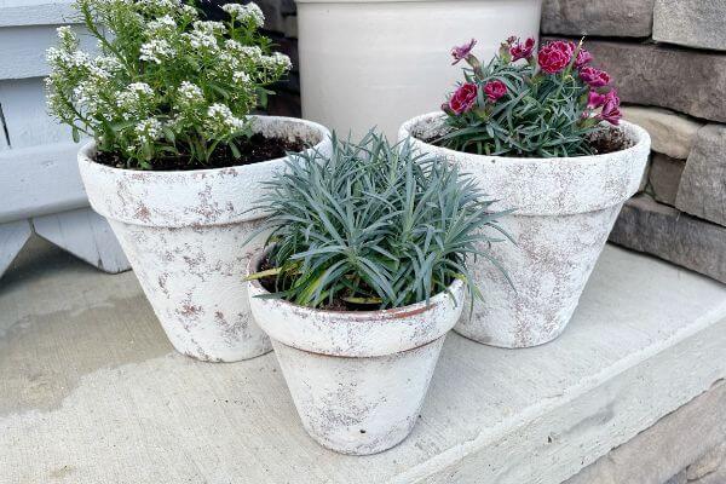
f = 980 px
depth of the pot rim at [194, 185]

0.799 m

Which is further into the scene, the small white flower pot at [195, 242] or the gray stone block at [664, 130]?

the gray stone block

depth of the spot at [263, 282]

0.777 m

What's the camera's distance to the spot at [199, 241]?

0.826 m

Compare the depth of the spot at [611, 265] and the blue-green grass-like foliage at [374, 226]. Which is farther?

the spot at [611, 265]

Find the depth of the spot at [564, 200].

0.821 m

